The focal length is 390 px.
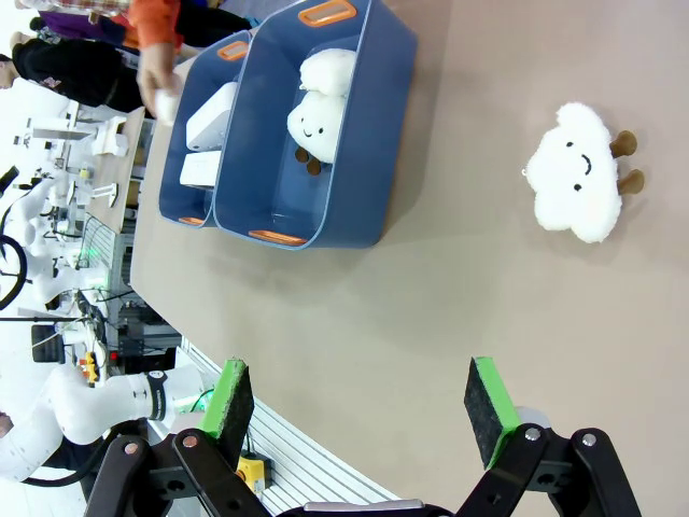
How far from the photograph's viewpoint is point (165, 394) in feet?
2.73

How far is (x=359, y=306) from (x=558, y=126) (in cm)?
26.7

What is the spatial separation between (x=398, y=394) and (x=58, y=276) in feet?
5.54

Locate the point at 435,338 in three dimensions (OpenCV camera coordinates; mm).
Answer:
(85, 69, 354)

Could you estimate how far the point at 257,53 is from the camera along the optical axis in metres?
0.44

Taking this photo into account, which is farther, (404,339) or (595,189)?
(404,339)

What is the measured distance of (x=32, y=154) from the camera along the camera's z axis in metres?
2.72

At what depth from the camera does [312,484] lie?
0.66 metres

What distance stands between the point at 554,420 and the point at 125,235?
1.83 m

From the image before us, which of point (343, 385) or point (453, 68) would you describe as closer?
point (453, 68)

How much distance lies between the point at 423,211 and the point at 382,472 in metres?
0.28

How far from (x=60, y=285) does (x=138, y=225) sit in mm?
899

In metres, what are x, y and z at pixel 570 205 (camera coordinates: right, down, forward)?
(0.161, -0.043, 0.245)

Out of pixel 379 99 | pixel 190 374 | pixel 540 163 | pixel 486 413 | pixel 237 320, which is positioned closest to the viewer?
pixel 486 413

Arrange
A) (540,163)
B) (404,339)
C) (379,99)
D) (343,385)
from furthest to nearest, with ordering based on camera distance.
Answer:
(343,385)
(404,339)
(379,99)
(540,163)

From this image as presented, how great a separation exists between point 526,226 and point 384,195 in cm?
14.4

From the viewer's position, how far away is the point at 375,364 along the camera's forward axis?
39.9 centimetres

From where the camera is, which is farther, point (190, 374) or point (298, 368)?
point (190, 374)

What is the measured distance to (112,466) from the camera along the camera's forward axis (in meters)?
0.08

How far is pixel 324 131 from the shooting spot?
0.39 meters

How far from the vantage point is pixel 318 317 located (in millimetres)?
459

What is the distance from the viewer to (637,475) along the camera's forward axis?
0.700ft

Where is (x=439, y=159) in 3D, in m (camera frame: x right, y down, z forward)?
(0.092, -0.102, 0.361)
